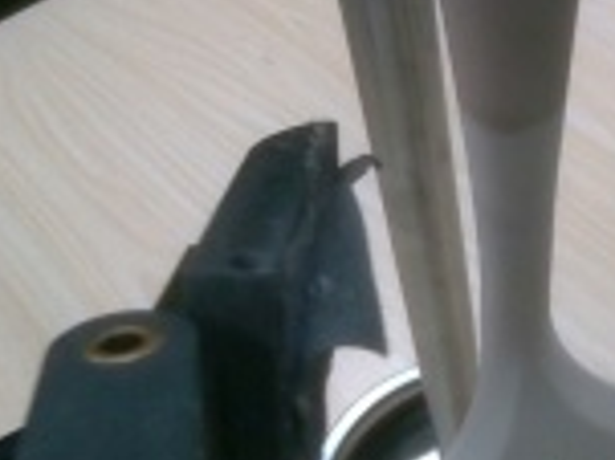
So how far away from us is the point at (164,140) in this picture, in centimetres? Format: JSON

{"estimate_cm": 54.5}

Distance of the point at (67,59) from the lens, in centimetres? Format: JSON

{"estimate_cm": 61.3}

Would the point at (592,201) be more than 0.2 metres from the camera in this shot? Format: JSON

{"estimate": true}

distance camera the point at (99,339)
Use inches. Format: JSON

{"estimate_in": 2.8}

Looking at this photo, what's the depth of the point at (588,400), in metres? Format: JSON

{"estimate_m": 0.152}

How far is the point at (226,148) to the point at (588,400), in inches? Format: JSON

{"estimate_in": 15.6}

